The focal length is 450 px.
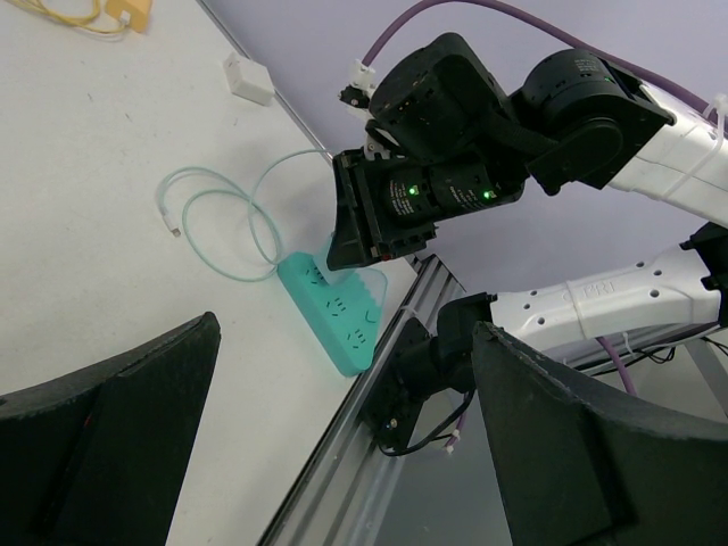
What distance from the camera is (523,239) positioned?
0.73 m

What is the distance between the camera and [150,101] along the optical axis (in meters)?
0.49

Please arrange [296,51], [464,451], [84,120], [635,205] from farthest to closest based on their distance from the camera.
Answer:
1. [296,51]
2. [635,205]
3. [464,451]
4. [84,120]

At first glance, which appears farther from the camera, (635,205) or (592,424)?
(635,205)

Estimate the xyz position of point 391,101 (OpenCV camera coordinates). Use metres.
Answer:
(0.018, -0.107, 0.274)

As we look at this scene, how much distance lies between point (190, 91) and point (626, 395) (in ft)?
1.92

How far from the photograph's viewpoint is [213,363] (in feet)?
0.48

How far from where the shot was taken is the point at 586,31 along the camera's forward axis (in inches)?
22.32

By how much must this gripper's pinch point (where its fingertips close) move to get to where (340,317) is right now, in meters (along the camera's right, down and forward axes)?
(-0.018, 0.029, 0.342)

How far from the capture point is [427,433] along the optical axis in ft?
1.77

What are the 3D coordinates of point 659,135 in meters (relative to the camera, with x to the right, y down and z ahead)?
(0.187, -0.088, 0.278)

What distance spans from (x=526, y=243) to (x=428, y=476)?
0.41 meters

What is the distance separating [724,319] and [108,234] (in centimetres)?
54.1

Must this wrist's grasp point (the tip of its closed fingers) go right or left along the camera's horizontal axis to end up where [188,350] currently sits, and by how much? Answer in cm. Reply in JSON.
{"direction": "left", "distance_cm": 4.3}

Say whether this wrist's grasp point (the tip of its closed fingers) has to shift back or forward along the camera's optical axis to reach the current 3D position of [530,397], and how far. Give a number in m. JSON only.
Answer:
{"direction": "back", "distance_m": 0.053}

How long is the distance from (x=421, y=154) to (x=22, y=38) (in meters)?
0.40

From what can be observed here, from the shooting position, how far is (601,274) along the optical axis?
1.424ft

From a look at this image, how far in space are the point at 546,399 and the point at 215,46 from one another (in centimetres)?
69.2

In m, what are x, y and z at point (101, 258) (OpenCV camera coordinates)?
(-0.215, -0.014, 0.365)

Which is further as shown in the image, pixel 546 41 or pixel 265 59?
pixel 265 59

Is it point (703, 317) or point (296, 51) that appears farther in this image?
point (296, 51)

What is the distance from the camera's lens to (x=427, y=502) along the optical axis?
19.28 inches

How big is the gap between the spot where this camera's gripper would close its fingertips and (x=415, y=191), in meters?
0.22

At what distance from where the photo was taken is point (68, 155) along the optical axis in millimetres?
389

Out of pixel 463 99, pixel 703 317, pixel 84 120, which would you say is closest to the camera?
pixel 463 99

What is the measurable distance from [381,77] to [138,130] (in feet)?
1.25

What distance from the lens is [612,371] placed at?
747 mm
